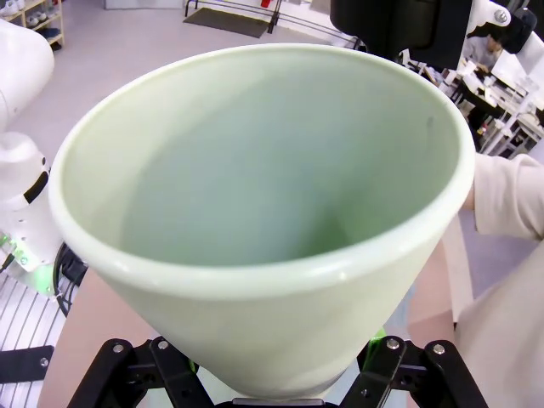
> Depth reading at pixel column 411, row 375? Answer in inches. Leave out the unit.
3.4
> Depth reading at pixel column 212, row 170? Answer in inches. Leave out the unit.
4.6
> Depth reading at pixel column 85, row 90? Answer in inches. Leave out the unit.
71.4
